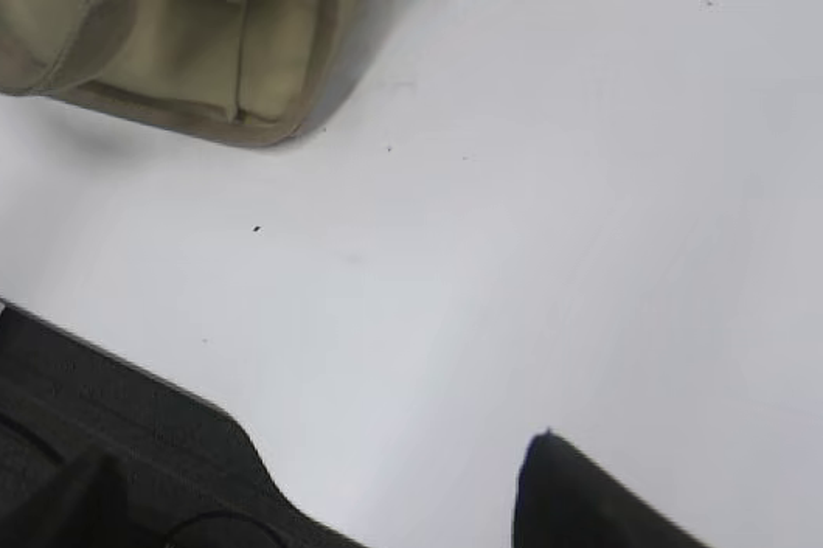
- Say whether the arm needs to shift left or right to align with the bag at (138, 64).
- Left
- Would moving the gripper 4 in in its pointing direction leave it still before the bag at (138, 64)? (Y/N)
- Y
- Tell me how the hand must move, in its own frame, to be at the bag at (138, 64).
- Left by 2.9 in, up by 1.8 in, forward by 10.1 in
